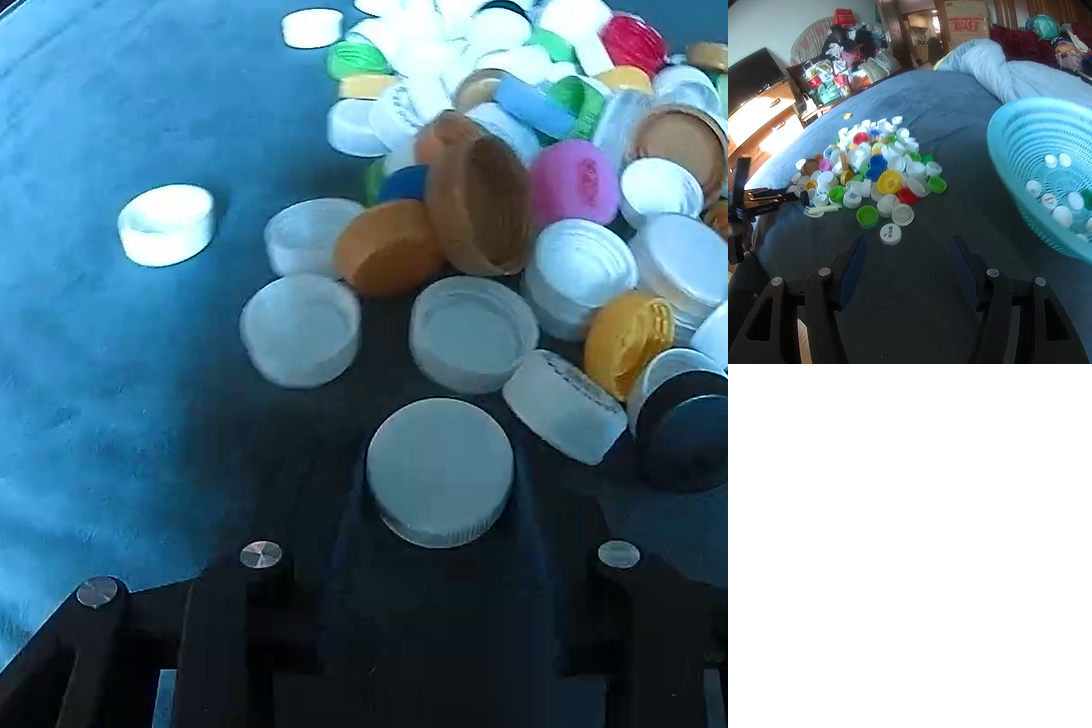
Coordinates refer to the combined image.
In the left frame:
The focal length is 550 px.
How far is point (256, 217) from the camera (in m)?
0.181
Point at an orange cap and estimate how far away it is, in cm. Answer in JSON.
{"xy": [386, 250], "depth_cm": 14.1}
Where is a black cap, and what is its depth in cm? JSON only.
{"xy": [693, 429], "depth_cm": 11.7}
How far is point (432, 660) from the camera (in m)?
0.099
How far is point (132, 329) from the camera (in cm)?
14.8
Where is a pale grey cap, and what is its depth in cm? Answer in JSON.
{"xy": [440, 469], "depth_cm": 11.1}
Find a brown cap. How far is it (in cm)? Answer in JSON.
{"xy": [488, 204], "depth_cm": 14.3}
